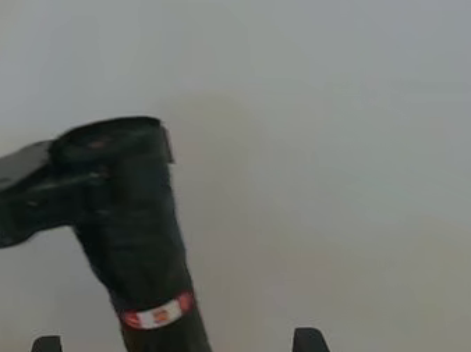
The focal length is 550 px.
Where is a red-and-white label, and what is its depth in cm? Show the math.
Position in the image: (163, 315)
Edge pixels: (128, 324), (192, 303)
Size in pixels = sqrt((192 - 128)**2 + (324 - 303)**2) = 67 px
Real size ~ 3.4 cm
Depth = focal length * real size / size in pixels = 550 * 3.4 / 67 = 27.9 cm
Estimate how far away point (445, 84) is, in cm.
30.7
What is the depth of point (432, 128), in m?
0.317
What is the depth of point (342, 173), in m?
0.349
